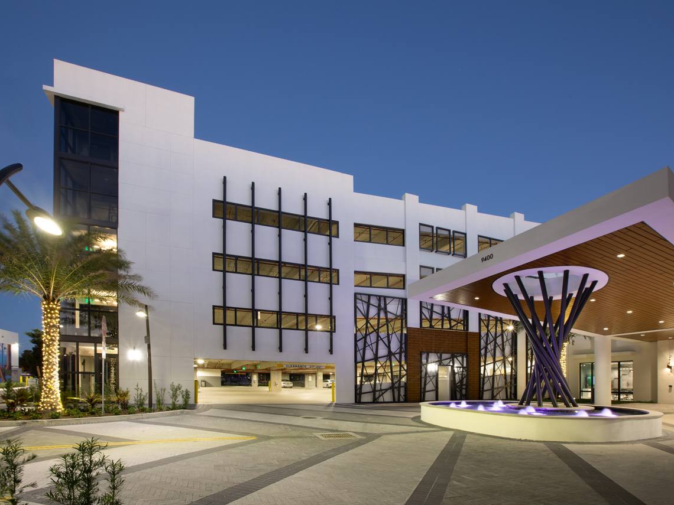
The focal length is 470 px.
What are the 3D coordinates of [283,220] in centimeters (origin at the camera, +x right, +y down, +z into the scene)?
(-341, -203, 3005)

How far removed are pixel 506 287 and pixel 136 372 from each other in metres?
18.6

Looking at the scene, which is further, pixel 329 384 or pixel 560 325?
pixel 329 384

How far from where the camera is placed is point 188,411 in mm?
21984

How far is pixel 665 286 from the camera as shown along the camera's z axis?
1674 cm

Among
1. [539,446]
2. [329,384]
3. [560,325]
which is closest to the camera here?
[539,446]

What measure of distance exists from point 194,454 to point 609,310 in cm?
1972

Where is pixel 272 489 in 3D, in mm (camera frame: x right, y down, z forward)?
(-1095, 4054, 8040)

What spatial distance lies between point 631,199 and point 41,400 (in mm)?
20217

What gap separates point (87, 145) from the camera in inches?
983

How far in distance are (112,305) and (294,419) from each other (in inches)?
467

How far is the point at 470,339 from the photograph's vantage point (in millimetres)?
34607

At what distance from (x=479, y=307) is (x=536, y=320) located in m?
5.66

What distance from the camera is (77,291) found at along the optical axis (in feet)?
65.5

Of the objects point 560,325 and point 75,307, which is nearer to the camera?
point 560,325

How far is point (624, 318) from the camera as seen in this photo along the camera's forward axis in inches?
967

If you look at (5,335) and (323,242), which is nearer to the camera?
(323,242)

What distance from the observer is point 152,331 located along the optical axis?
2499cm

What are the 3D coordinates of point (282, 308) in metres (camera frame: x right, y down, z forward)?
(-3.31, 3.37, 28.55)

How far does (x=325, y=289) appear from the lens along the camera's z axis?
30242mm

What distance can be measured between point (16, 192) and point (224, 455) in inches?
309

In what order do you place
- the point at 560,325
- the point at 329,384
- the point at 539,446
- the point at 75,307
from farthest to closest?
the point at 329,384 > the point at 75,307 > the point at 560,325 > the point at 539,446

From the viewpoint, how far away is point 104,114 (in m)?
25.8
